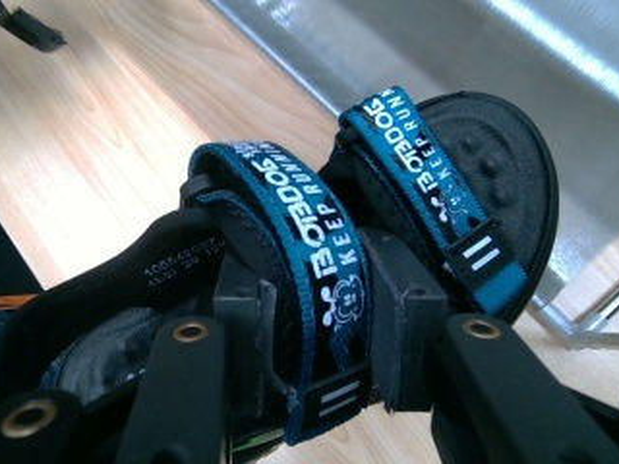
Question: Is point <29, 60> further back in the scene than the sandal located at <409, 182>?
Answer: yep

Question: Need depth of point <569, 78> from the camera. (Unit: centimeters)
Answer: It's roughly 34.0cm from the lens.

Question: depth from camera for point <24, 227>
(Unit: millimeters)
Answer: The depth is 349mm.

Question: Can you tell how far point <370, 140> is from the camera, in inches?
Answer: The depth is 3.8in.

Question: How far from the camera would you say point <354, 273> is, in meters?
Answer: 0.082m, roughly.

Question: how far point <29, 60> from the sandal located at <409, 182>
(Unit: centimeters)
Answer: Straight line: 44.2cm.

